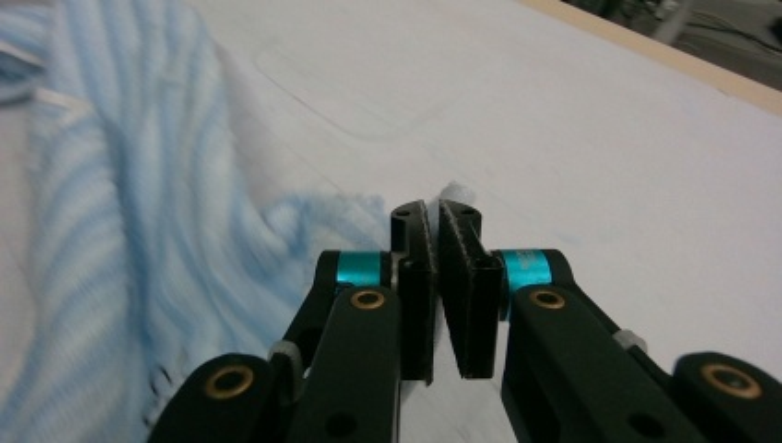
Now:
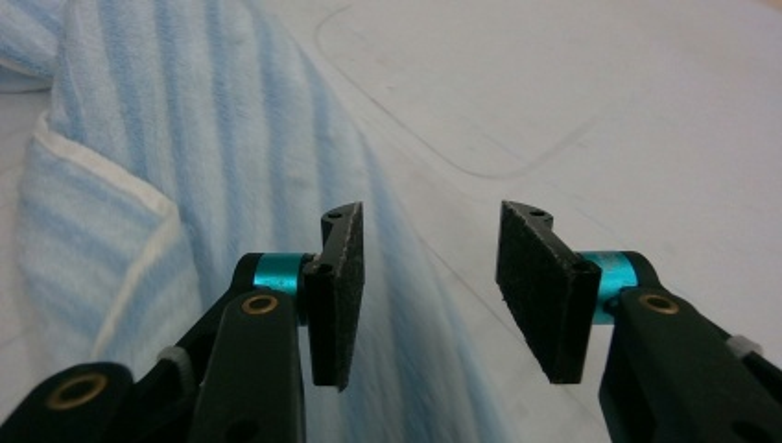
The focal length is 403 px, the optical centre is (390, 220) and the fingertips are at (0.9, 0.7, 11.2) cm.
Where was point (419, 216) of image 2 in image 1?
[322, 163]
